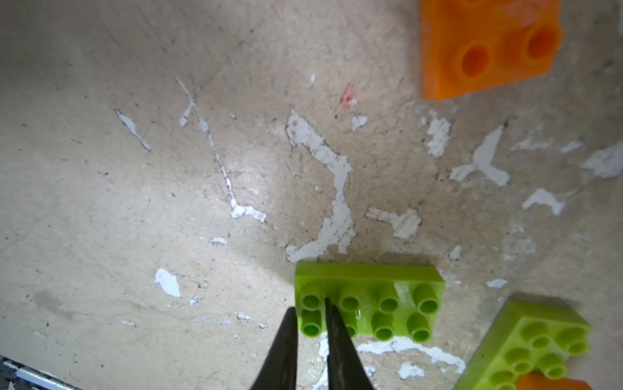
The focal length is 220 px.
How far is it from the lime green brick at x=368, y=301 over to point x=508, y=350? About 74 millimeters.
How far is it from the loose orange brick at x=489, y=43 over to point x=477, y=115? About 24 millimeters.
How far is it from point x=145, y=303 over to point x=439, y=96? About 160 millimeters.
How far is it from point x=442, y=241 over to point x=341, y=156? About 57 millimeters.
